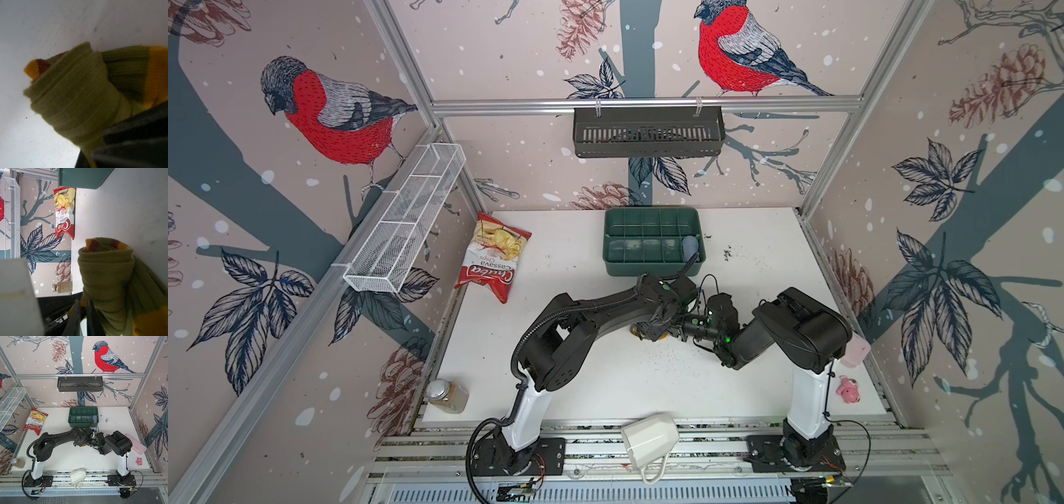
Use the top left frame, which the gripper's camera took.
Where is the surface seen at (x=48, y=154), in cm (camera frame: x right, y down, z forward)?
(-5.5, 10.3, 19.4)

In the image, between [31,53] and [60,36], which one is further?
[31,53]

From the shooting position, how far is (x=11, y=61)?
156mm

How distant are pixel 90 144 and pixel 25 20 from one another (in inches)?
4.95

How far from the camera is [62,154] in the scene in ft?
0.582

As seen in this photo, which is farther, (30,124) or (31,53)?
(30,124)

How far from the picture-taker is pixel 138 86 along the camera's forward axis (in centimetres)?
8.6

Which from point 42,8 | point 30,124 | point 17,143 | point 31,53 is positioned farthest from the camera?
point 17,143

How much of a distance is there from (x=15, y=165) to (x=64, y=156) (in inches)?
5.89

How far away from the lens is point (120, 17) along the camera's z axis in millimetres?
85

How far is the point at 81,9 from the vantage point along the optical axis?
0.312 ft

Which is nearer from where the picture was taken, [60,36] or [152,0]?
[152,0]

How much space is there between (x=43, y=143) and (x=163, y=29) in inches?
7.90

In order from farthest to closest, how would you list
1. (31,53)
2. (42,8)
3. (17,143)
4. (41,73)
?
(17,143) → (31,53) → (42,8) → (41,73)

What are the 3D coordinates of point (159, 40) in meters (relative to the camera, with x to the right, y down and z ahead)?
(0.055, -0.030, 0.079)

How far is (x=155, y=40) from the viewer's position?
0.262ft

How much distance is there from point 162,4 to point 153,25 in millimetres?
12

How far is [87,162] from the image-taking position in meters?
0.073

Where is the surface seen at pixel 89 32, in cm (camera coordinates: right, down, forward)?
(0.5, -4.1, 9.8)

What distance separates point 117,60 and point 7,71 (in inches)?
5.84

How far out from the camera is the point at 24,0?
0.384 ft

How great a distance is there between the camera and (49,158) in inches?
7.67

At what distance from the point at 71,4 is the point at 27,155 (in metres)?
0.237
